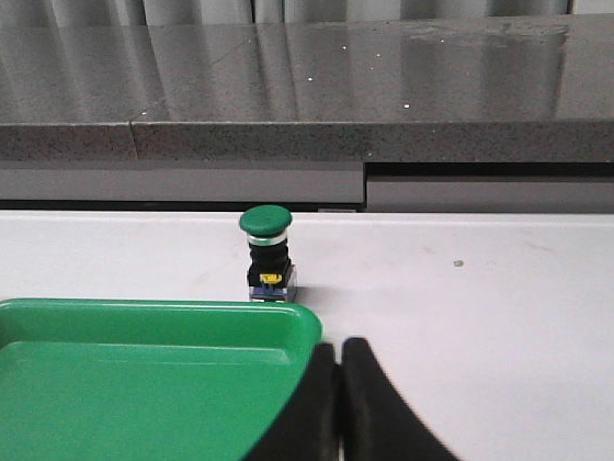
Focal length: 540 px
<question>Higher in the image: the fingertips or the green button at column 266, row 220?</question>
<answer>The green button at column 266, row 220 is higher in the image.</answer>
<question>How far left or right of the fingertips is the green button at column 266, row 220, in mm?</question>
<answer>Close to 54 mm left.</answer>
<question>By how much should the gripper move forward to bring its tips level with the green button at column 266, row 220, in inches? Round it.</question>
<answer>10 in.</answer>
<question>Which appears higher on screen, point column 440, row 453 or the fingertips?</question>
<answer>The fingertips are higher in the 2D image.</answer>
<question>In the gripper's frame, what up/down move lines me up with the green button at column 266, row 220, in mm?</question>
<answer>Go 54 mm down.</answer>
